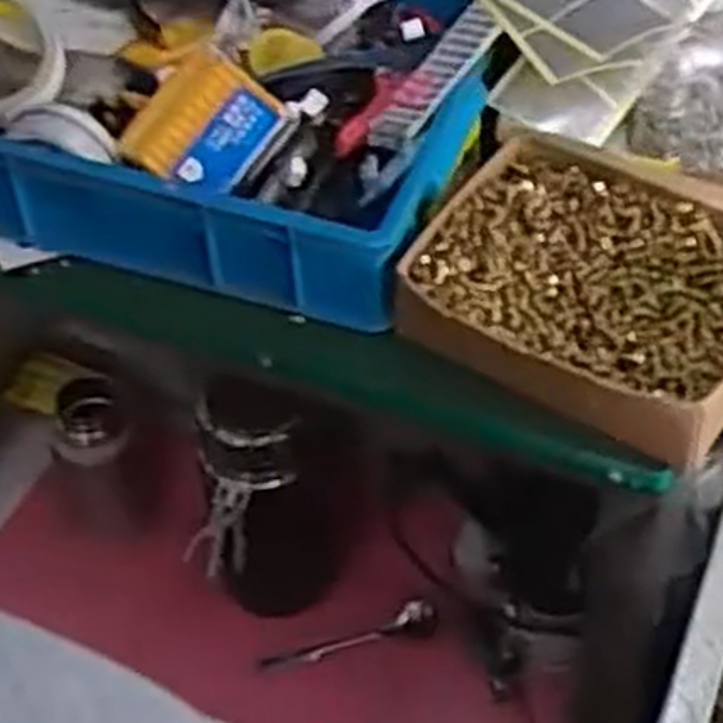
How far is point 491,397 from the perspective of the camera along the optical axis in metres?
0.774

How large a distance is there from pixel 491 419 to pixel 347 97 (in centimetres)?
26.4

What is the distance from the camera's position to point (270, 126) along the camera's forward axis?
32.96 inches

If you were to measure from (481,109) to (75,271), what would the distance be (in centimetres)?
29.4

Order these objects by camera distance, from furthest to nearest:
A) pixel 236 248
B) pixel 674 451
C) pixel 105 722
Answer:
pixel 236 248
pixel 674 451
pixel 105 722

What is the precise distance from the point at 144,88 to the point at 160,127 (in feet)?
0.309

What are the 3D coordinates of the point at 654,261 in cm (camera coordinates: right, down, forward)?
(18.8, -6.4, 81.5)

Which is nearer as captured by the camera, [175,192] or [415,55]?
[175,192]

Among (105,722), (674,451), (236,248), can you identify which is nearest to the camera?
(105,722)

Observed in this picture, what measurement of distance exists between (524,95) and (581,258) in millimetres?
143

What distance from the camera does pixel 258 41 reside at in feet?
2.970

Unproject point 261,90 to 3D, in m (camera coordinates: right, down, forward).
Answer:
(-0.065, -0.178, 0.852)

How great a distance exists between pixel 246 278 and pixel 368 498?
0.266 m

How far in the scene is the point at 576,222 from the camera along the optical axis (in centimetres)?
83.1

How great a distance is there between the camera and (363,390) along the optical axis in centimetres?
81.3

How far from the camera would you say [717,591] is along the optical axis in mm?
676

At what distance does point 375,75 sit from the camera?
0.885m

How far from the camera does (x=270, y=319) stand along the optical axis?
840 millimetres

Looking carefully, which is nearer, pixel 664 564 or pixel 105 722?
pixel 105 722

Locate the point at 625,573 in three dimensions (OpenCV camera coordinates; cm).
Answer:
(16.0, 12.8, 78.0)

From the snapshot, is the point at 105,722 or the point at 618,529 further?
the point at 618,529

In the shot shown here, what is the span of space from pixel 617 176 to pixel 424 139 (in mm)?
130

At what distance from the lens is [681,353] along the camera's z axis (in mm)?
753
